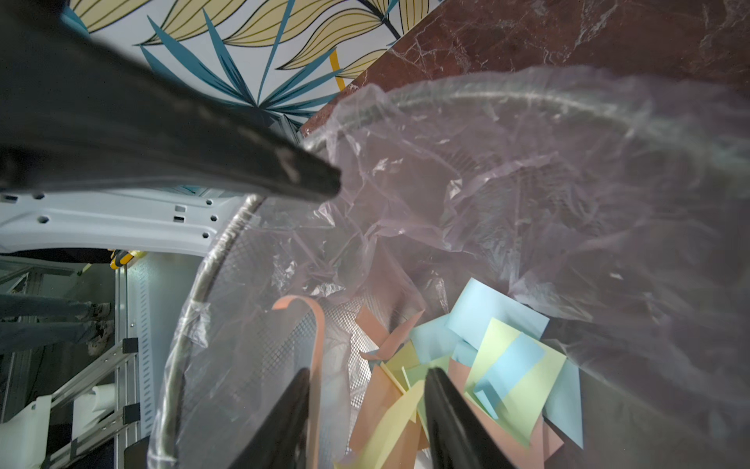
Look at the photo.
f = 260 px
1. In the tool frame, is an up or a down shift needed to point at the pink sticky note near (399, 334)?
down
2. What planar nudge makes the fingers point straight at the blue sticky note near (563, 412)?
5.5 in to the right, 4.2 in down
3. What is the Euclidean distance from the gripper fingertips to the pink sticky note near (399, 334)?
7.4 in
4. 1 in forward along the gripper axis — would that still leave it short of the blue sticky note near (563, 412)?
yes
